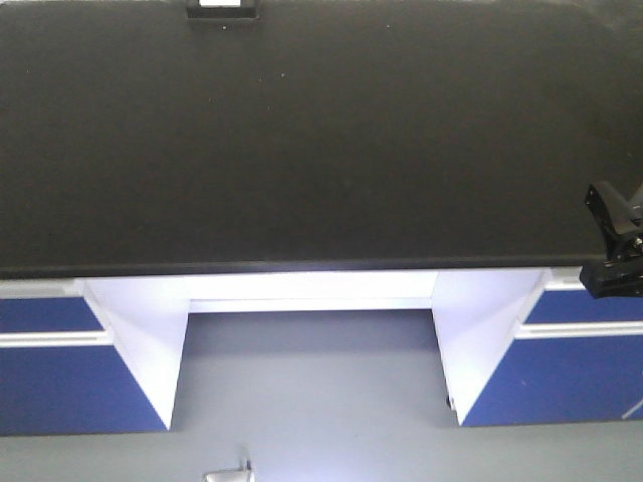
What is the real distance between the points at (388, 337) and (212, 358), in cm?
50.4
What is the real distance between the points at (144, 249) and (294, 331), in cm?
84.4
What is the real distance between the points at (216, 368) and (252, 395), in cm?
13.7
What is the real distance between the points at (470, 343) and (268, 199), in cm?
61.1
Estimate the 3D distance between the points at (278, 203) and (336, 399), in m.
0.78
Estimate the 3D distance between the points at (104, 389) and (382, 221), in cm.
69.9
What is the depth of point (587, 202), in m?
0.39
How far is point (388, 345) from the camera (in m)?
1.41
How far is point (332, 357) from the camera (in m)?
1.39
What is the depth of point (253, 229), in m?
0.68
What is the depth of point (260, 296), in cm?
140.2
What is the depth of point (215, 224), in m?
0.68
